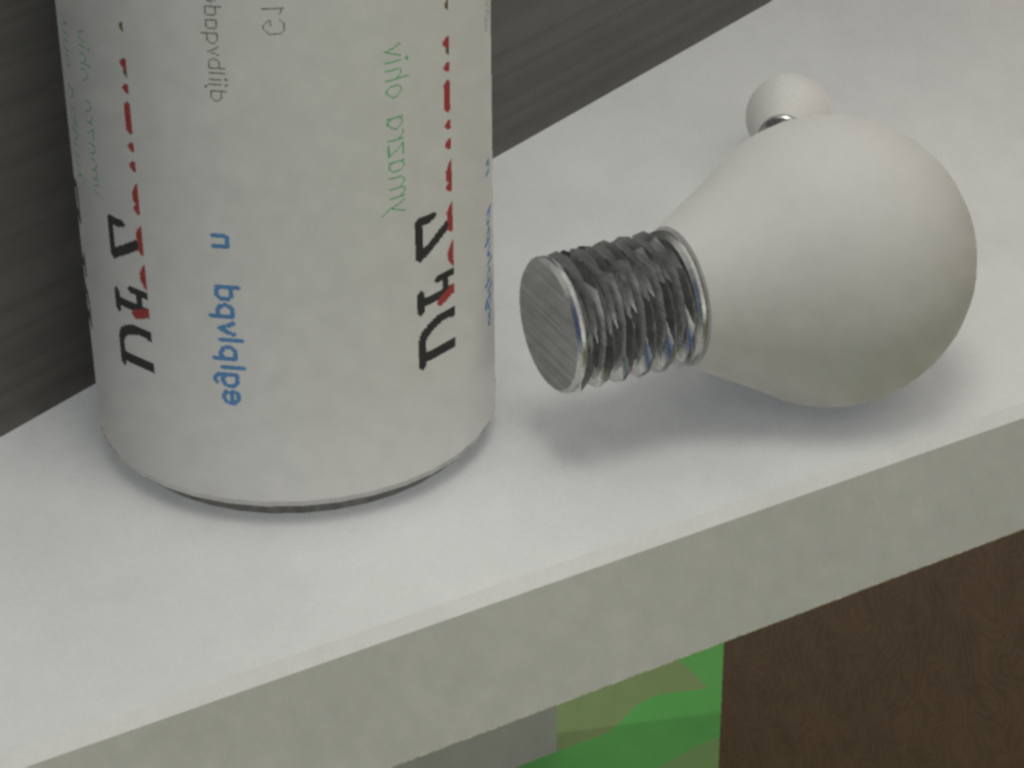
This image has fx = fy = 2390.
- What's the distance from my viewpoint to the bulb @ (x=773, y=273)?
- 42.2cm.
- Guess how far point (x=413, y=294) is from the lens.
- Roughly 40.7cm from the viewpoint.
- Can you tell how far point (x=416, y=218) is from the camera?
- Maybe 40.1cm.
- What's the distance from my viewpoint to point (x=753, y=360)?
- It's roughly 43.0cm from the lens.
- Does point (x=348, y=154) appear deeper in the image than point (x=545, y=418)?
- no
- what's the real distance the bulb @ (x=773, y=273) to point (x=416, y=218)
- I'd say 6.6cm.
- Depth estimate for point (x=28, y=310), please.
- 44.4cm from the camera.
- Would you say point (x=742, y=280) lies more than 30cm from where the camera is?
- yes
